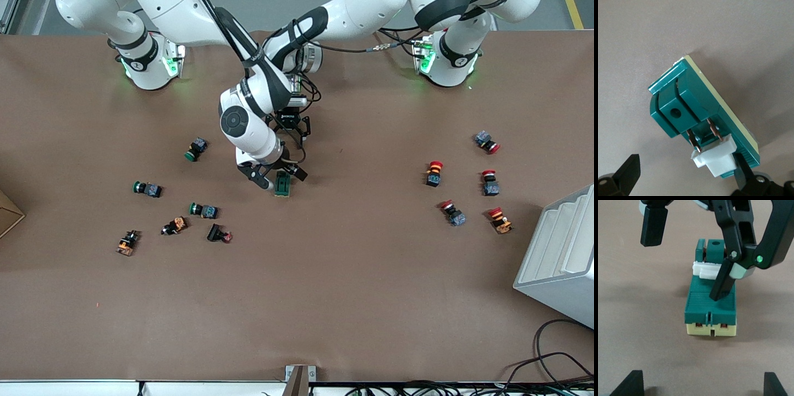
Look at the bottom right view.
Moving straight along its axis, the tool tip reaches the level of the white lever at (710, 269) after 2.6 cm.
